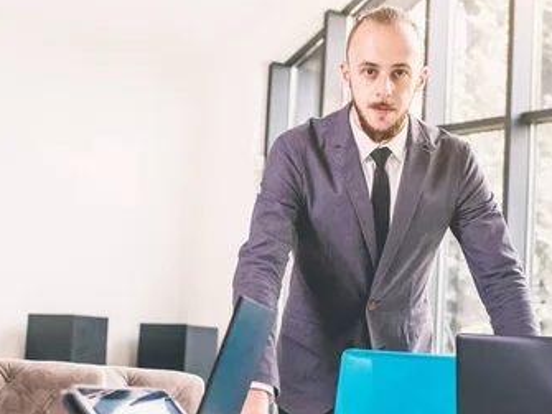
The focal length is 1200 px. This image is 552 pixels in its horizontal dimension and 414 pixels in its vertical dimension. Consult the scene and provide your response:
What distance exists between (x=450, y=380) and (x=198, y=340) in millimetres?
6103

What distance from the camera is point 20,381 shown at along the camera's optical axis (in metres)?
2.05

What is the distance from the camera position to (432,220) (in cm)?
228

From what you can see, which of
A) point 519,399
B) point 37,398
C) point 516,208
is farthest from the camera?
point 516,208

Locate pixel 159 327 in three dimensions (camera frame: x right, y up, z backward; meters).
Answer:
(-0.78, -0.80, -8.07)

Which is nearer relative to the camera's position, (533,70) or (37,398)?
(37,398)

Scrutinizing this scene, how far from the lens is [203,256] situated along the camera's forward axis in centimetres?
846

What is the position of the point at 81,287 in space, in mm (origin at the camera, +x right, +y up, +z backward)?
(-1324, -552, -8283)

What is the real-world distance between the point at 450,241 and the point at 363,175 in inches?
160

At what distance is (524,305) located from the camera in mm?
2216

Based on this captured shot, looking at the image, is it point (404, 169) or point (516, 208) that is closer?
point (404, 169)

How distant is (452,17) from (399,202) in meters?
4.31

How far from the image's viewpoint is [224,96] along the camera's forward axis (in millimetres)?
8482

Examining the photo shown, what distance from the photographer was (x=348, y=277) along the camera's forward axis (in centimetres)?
225

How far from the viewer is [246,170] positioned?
7965 millimetres

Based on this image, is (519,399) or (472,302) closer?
(519,399)

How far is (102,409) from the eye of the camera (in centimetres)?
118

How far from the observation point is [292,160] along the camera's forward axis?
228cm

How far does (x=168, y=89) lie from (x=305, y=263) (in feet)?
21.4

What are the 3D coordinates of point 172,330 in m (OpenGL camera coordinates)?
(-0.68, -0.82, -7.96)

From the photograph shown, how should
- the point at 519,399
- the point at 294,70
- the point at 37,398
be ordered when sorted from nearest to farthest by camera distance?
the point at 519,399
the point at 37,398
the point at 294,70

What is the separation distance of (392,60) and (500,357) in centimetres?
64

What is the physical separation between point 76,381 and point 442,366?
0.66m
